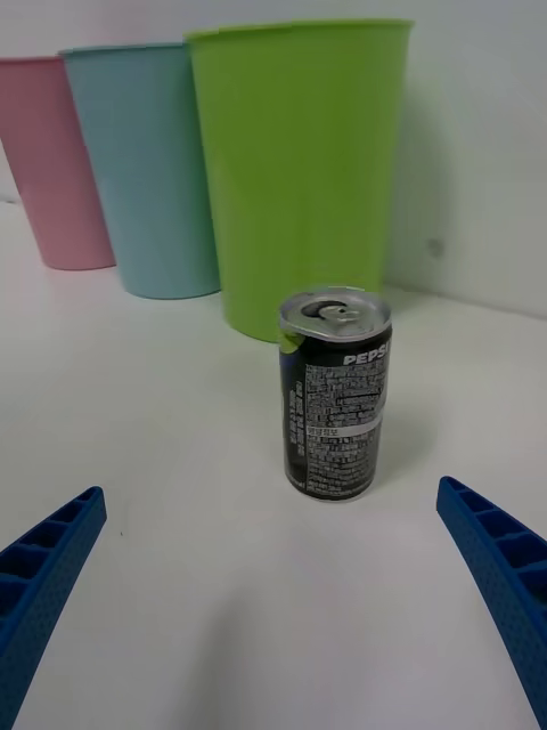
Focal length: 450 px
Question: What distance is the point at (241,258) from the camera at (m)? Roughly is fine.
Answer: The camera is 0.36 meters from the point at (241,258).

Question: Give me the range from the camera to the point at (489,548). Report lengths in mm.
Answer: About 106 millimeters from the camera.

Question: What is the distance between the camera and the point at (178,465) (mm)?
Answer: I'd estimate 270 millimeters.

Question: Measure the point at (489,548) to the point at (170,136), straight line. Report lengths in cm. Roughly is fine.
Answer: Just about 40 centimeters.

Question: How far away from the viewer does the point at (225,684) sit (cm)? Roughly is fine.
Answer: It's about 17 centimeters away.

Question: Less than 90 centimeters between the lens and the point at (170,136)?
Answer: Yes.

